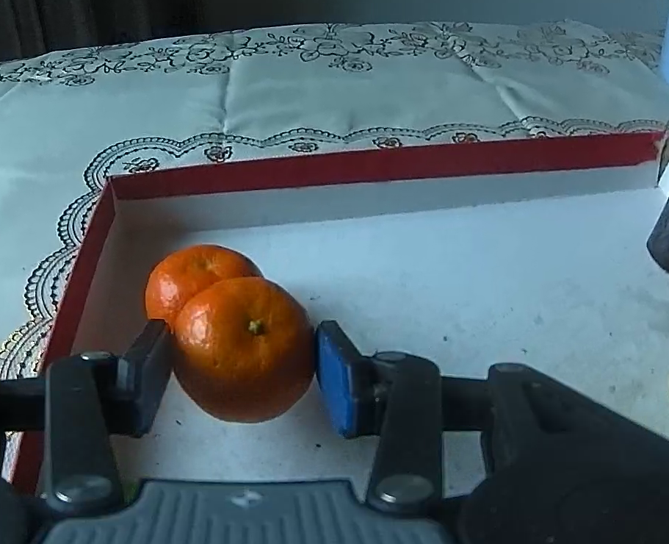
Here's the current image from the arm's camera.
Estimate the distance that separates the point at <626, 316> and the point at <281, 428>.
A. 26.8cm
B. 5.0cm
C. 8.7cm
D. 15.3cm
D.
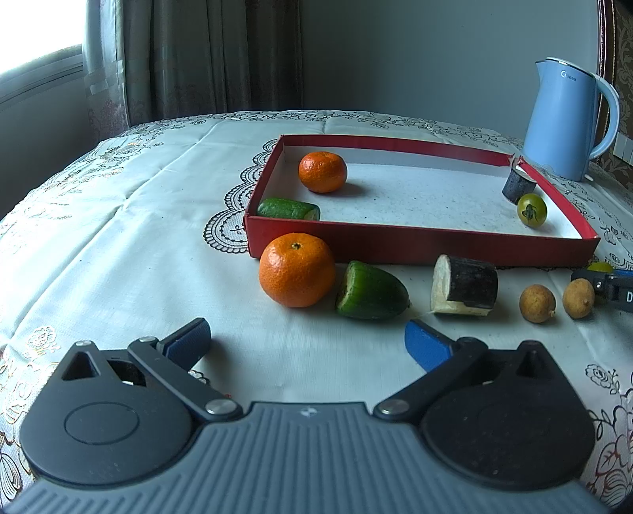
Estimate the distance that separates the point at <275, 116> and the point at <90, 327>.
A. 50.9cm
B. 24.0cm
A.
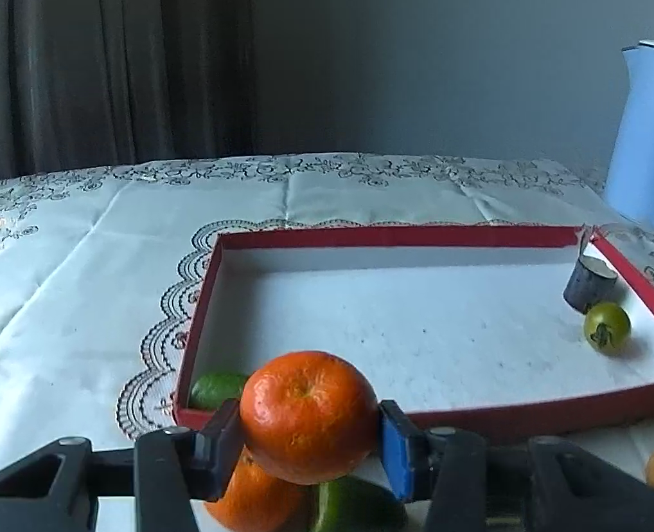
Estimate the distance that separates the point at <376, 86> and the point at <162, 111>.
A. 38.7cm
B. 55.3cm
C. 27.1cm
B.
